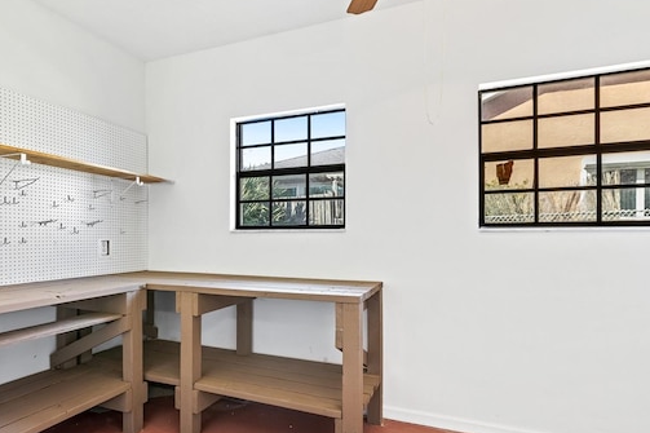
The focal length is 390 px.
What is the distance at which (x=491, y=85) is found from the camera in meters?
2.50

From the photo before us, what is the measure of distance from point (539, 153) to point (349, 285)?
1.40 meters

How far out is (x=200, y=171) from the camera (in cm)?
311

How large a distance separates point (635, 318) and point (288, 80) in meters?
2.57

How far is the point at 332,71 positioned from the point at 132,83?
5.61ft

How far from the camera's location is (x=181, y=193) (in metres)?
3.16

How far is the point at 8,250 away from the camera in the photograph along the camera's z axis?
2221 millimetres

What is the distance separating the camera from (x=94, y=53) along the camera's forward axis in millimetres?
2863

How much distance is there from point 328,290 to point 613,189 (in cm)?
174

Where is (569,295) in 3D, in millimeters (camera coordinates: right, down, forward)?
(1376, 452, 2290)

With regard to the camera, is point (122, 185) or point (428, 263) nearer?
point (428, 263)

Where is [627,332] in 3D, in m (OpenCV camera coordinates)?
(1.63, 0.64, 2.20)

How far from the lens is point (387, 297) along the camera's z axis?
259 cm

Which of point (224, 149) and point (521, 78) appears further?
point (224, 149)

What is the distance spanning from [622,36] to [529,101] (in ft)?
1.66

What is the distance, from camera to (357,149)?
270cm

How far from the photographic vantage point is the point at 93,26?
2755mm

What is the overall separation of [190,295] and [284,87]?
1.63 metres

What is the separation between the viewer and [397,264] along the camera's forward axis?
2585 mm

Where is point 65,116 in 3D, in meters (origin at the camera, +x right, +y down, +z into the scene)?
(-1.79, -0.68, 2.60)
